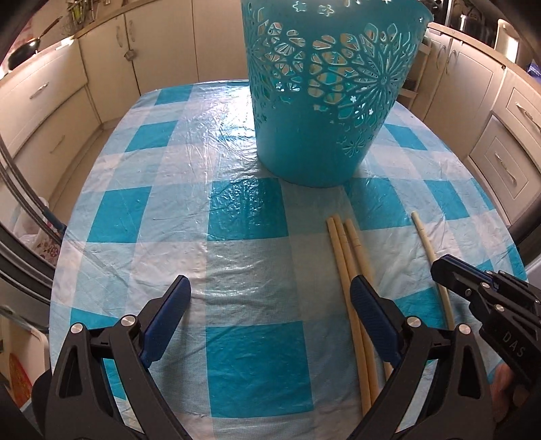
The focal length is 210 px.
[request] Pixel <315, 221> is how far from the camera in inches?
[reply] Roughly 5.9 inches from the viewpoint.
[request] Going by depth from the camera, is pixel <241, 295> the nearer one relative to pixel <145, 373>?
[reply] no
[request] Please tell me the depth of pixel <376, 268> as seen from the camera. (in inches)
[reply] 5.1 inches.
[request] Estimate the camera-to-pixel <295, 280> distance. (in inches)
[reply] Depth: 4.9 inches.
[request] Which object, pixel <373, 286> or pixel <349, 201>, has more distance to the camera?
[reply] It would be pixel <349, 201>.
